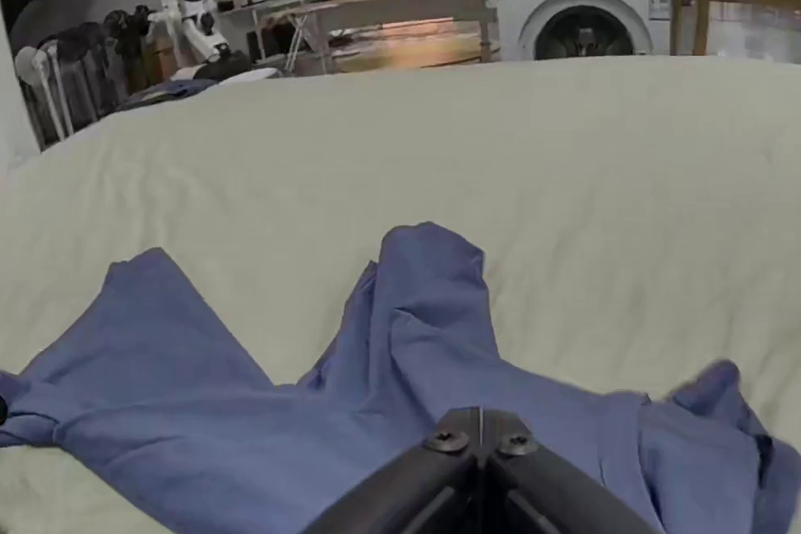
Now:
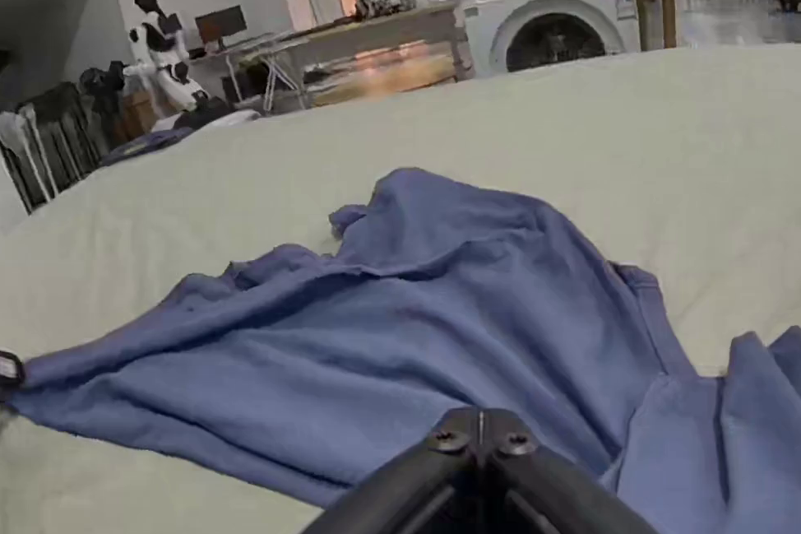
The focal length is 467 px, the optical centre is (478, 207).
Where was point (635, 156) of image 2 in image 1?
[654, 164]
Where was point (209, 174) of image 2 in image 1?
[224, 130]
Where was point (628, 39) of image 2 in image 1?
[658, 41]
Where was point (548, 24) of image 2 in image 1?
[580, 16]
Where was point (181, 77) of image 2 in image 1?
[206, 28]
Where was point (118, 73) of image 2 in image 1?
[143, 18]
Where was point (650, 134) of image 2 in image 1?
[672, 143]
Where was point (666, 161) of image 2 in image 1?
[685, 173]
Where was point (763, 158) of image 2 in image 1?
[782, 182]
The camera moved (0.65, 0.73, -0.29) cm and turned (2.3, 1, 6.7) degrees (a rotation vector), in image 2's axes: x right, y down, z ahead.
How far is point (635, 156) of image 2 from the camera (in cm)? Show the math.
In image 1: (654, 164)
Lens distortion: too large to triangulate
Estimated depth ~ 53.4 cm
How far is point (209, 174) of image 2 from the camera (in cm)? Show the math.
In image 1: (224, 130)
Lens distortion: too large to triangulate
Estimated depth ~ 81.9 cm
